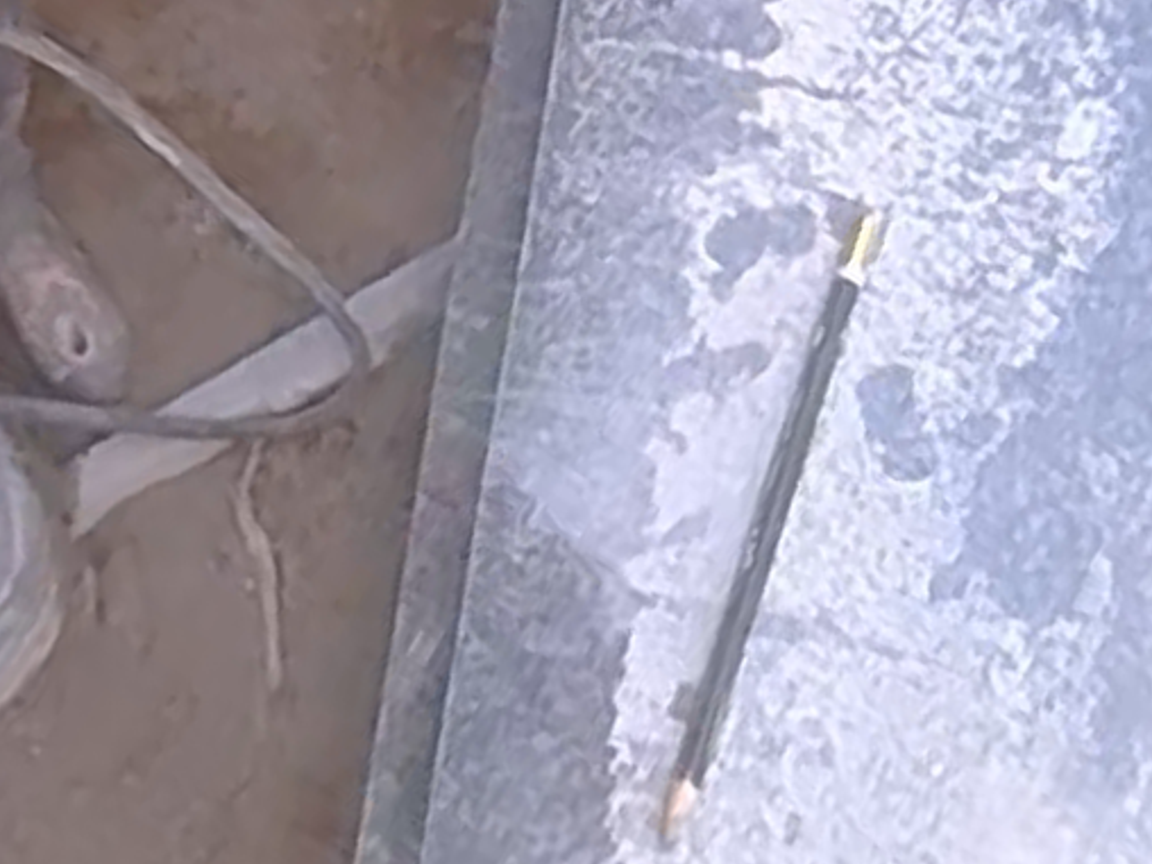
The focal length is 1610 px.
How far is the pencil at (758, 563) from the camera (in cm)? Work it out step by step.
Edge pixels: (871, 209), (665, 840)
Real size across the view ≈ 16.7 cm
Apparent size = √((871 − 665)² + (840 − 209)²) = 664 px
Depth = focal length × real size / apparent size = 1610 × 16.7 / 664 = 40.5 cm
